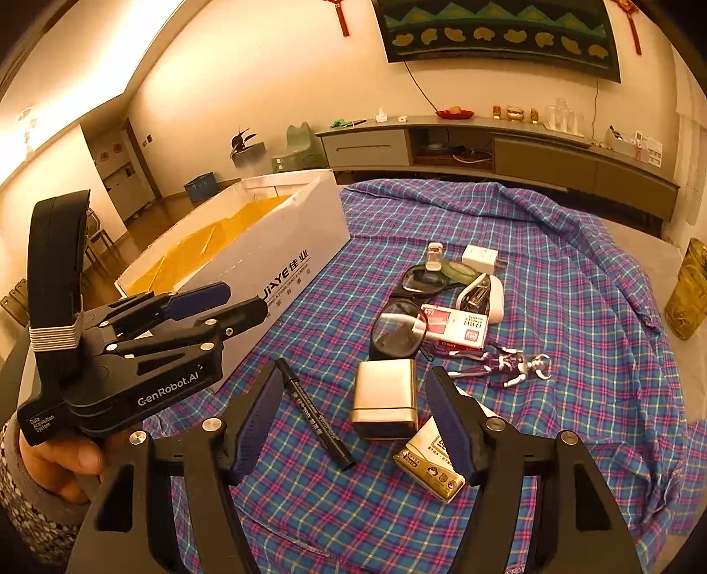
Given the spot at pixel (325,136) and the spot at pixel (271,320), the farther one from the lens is the spot at pixel (325,136).
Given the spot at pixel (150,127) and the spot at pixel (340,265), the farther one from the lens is the spot at pixel (150,127).
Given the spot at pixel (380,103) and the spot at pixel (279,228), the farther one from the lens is the spot at pixel (380,103).
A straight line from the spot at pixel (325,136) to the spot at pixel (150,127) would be 3.67 meters long.
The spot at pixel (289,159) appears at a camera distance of 1.85 meters.
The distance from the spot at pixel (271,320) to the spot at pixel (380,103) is 1.82 meters.
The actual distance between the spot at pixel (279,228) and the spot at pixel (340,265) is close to 0.12 meters.
